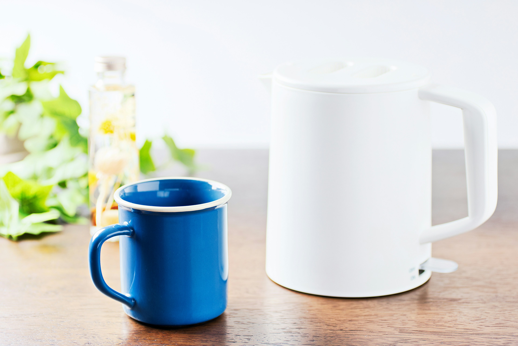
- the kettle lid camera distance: 64 cm
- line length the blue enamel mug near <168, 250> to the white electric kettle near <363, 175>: 16 cm
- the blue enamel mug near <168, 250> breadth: 10 cm
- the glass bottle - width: 4 cm
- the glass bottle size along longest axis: 17 cm
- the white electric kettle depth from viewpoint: 62 cm
